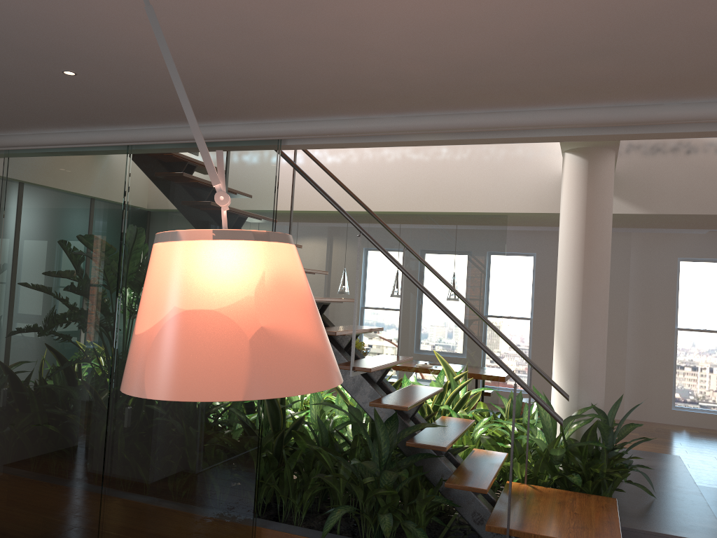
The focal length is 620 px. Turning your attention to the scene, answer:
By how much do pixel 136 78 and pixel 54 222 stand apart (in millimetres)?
1451

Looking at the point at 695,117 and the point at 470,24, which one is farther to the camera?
the point at 695,117

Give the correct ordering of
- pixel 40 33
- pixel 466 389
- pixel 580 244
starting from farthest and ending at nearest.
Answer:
pixel 466 389, pixel 580 244, pixel 40 33

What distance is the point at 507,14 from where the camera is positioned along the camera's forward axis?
1.72 metres

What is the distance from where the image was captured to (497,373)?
5.04 metres

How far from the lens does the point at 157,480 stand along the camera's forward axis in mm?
3184

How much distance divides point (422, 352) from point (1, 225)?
324 centimetres

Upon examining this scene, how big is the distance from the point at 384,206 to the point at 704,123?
121 inches

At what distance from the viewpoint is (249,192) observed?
3.09m

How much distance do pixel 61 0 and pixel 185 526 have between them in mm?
2447

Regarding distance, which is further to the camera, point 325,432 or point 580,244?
point 580,244

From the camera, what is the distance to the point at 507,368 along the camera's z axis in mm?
2824

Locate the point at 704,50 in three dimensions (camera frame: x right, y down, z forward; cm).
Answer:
(105, -66, 188)

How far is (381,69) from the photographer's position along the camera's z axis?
220cm

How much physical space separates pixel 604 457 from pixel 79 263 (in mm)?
3173

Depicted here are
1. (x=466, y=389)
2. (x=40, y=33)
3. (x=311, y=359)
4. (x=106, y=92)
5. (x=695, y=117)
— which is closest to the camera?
(x=311, y=359)

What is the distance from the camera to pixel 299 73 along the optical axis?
2.30 meters

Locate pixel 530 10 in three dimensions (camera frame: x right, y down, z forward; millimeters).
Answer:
(468, -705, 1691)

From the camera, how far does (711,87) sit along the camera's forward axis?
2.19 metres

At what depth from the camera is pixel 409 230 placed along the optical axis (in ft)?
17.6

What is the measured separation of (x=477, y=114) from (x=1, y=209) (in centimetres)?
285

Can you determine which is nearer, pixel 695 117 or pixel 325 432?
pixel 695 117

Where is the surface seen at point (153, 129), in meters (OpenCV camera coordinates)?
(-1.06, -0.72, 3.21)
